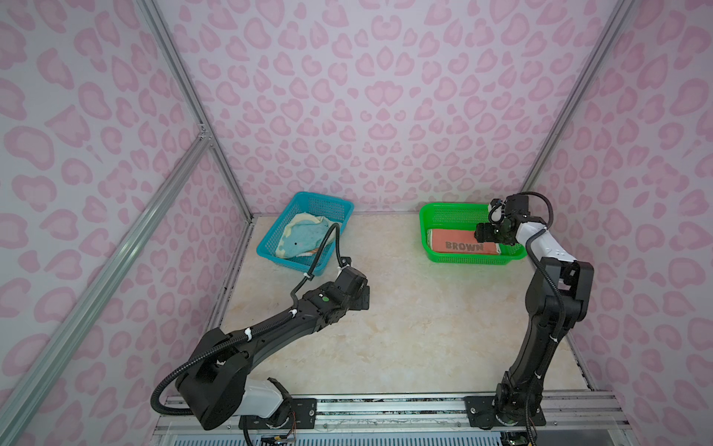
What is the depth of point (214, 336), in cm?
45.2
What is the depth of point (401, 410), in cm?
76.4
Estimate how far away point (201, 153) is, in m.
0.879
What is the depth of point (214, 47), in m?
0.783
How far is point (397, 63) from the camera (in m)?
0.827
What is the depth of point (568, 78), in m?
0.847
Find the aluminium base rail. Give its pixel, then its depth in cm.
(601, 417), 73.9 cm
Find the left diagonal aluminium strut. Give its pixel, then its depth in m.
(114, 270), 0.581 m
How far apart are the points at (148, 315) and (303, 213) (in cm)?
61.9
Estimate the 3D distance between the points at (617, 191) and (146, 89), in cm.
128.9
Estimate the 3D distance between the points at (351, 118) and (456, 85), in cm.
35.1
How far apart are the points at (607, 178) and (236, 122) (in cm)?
116.4
